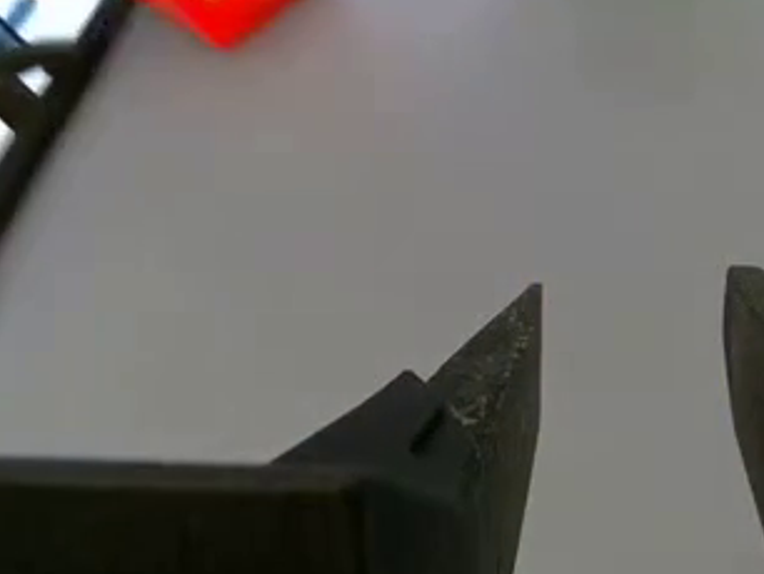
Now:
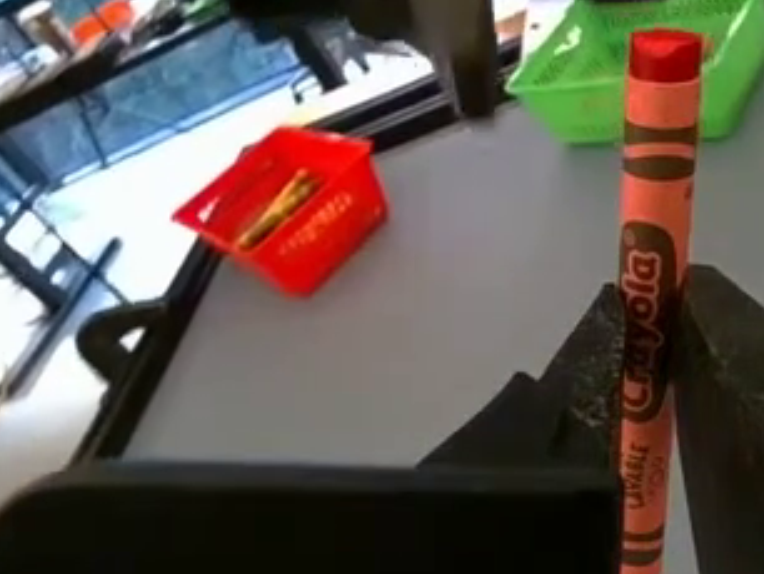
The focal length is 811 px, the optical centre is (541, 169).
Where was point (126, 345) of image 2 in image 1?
[27, 85]
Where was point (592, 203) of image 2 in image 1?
out of view
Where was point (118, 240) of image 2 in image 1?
out of view
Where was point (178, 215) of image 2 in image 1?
out of view
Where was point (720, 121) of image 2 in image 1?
out of view
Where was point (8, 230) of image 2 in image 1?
out of view
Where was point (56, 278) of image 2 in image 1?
out of view
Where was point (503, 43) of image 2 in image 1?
out of view
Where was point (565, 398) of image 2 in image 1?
on the gripper
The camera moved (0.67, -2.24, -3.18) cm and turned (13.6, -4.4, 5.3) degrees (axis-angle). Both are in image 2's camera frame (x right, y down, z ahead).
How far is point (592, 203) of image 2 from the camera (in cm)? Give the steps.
Match in image 1: out of view, so can't triangulate
Depth ≈ 49.2 cm
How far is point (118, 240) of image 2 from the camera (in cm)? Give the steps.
Match in image 1: out of view, so can't triangulate
Depth ≈ 300.1 cm
